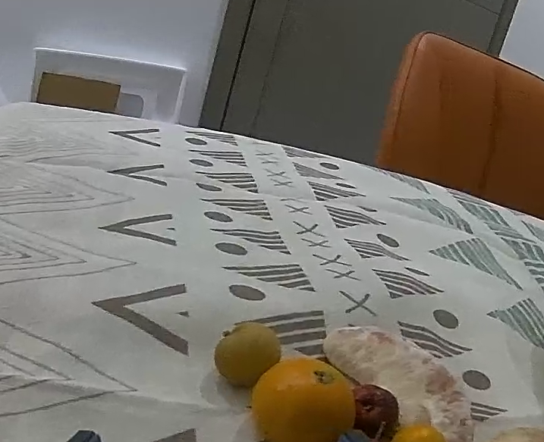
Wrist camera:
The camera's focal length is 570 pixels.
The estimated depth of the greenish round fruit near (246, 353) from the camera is 22.2 centimetres.
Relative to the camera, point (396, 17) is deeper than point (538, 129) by 79.8 centimetres.
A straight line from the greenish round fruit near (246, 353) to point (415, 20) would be 168.4 centimetres long.
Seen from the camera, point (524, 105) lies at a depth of 86.8 centimetres.
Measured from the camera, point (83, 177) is 36.6 centimetres away.
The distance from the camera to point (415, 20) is 168.2 centimetres.
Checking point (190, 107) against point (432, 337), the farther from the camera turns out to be point (190, 107).
